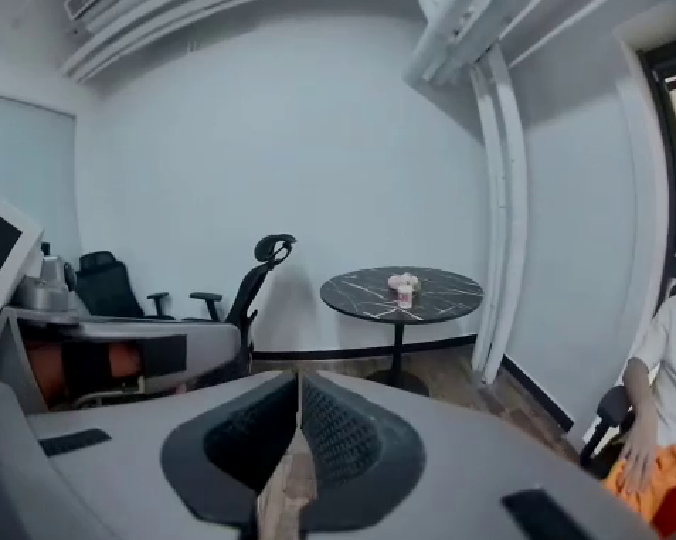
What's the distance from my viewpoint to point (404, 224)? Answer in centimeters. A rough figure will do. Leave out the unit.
151
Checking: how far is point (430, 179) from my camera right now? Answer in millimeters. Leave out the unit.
1436
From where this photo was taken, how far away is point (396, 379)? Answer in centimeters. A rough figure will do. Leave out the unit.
134
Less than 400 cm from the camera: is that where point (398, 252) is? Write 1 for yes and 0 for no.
1
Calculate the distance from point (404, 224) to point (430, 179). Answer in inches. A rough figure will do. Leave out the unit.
15
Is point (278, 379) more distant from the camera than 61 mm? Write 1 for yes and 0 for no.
1
